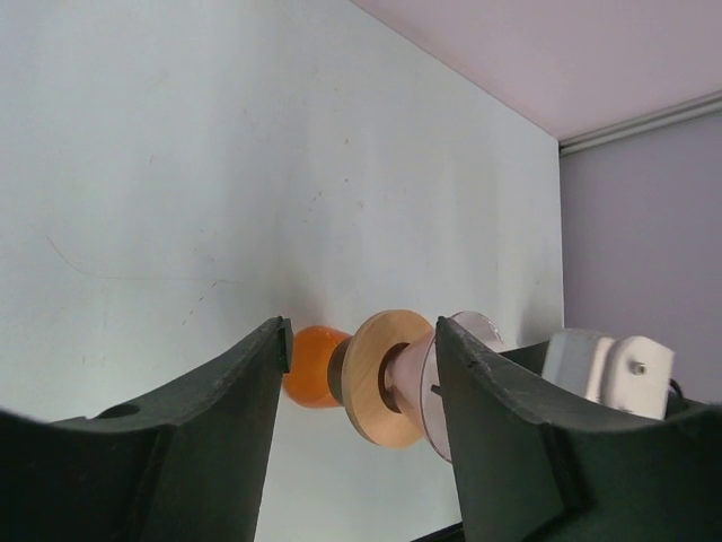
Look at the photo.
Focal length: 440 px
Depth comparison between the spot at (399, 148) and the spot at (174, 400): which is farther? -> The spot at (399, 148).
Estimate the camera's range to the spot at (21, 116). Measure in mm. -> 332 mm.
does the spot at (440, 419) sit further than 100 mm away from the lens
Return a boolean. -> True
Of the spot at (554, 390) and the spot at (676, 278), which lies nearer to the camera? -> The spot at (554, 390).
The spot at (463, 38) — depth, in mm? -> 661 mm.
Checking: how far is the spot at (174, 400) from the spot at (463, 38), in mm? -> 716 mm.
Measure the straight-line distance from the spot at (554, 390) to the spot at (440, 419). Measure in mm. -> 228 mm.
